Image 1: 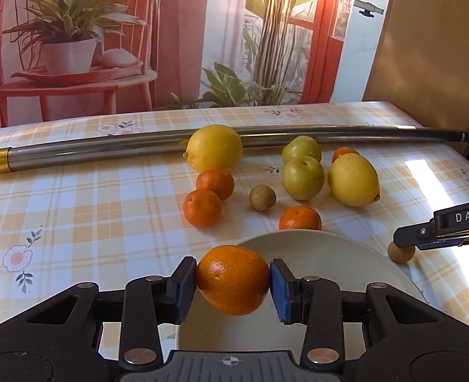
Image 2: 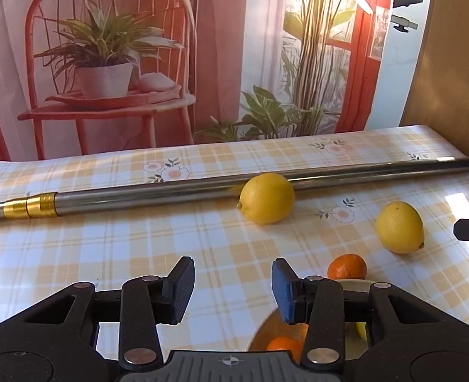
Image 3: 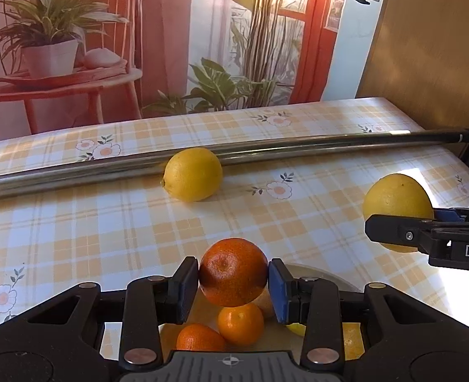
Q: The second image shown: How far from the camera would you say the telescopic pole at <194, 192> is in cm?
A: 36.5 cm
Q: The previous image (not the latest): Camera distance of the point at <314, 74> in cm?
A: 73.5 cm
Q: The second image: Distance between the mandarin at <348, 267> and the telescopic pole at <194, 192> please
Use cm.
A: 19.2 cm
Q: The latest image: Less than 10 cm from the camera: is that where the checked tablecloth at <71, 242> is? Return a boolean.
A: false
